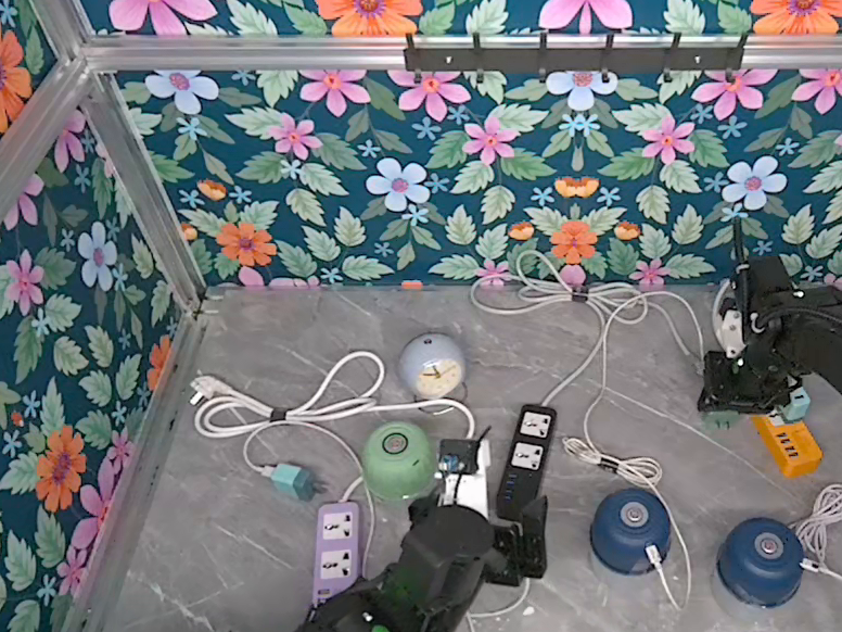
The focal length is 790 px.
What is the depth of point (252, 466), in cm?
100.6
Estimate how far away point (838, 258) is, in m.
1.224
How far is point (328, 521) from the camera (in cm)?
94.9
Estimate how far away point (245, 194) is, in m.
1.127
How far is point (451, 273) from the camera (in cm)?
124.6
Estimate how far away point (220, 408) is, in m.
1.084
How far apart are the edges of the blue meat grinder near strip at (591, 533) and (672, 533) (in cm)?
8.7
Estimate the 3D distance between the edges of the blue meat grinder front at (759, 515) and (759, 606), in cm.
9.5
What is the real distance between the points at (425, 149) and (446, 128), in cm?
4.8
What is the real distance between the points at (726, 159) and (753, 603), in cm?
59.3
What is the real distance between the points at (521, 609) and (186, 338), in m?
0.693
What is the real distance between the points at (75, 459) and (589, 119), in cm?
77.9
